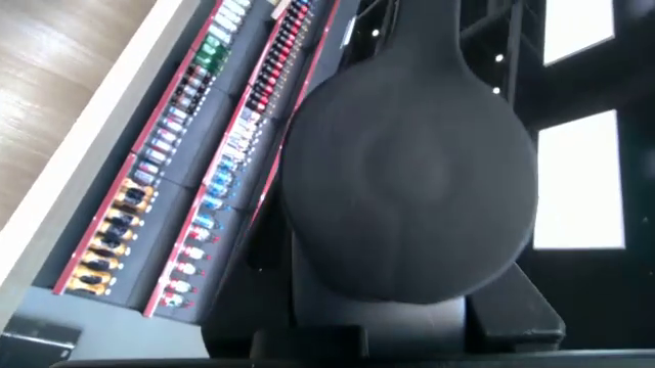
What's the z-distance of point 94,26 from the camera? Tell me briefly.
I'd say 0.591 m.
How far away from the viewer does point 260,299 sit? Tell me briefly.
Roughly 0.078 m from the viewpoint.
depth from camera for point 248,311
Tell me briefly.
0.076 m from the camera.
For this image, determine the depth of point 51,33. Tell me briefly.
That's 0.562 m.
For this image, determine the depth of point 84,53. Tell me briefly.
Looks like 0.560 m.
